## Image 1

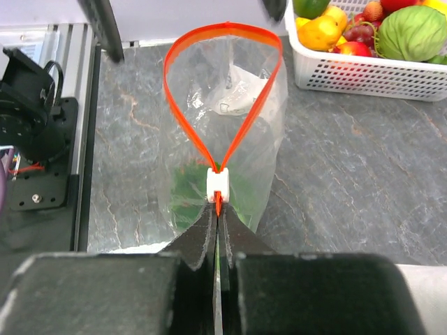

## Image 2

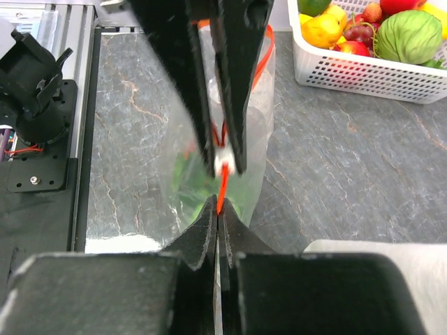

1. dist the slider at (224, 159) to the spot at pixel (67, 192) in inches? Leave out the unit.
12.8
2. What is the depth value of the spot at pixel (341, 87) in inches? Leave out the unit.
20.2
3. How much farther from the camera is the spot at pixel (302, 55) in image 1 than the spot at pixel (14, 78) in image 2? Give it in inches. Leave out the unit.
5.9
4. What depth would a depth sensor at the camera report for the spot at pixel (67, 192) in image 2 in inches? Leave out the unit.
14.6
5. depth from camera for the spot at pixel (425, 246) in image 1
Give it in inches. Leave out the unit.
14.9
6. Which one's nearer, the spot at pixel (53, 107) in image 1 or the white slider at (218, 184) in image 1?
white slider at (218, 184) in image 1
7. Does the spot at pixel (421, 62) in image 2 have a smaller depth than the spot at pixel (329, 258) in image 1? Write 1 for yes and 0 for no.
0
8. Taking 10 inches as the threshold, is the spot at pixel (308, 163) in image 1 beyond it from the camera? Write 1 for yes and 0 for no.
1
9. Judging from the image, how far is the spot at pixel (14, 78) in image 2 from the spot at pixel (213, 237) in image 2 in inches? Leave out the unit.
12.1
